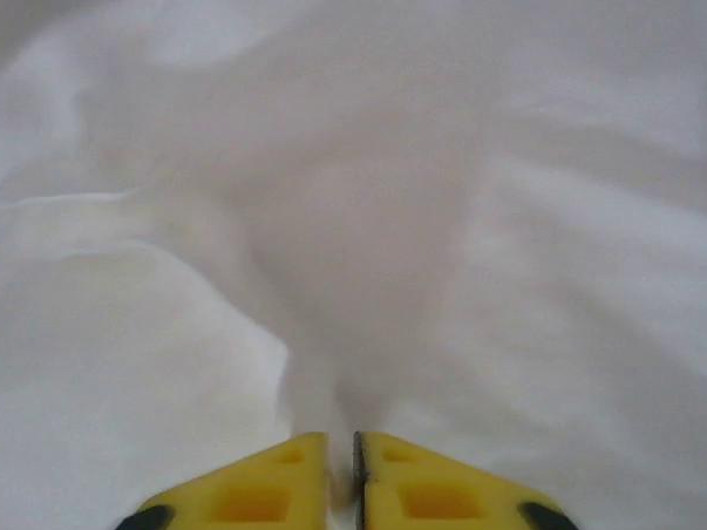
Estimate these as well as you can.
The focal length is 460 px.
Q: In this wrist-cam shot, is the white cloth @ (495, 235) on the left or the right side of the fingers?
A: right
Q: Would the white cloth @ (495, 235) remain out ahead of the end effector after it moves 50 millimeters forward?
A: yes
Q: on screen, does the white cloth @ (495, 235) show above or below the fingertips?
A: above
